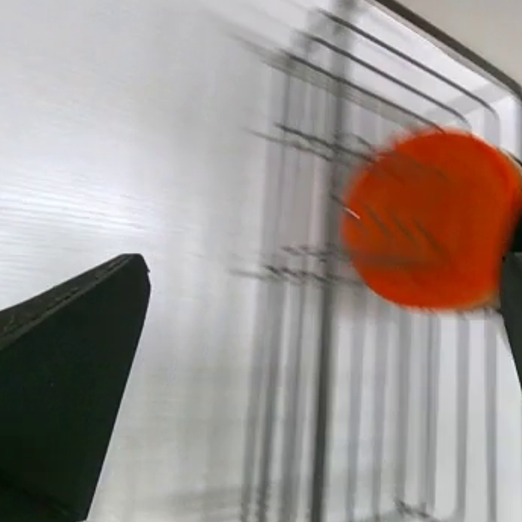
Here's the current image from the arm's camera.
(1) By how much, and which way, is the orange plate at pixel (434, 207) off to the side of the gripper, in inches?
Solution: right by 3.2 in
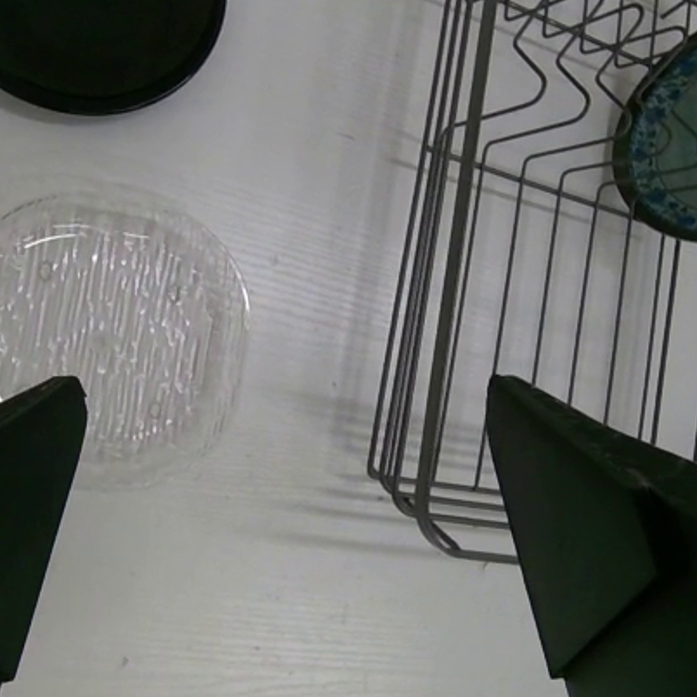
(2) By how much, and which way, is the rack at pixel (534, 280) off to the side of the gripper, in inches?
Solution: right by 6.1 in
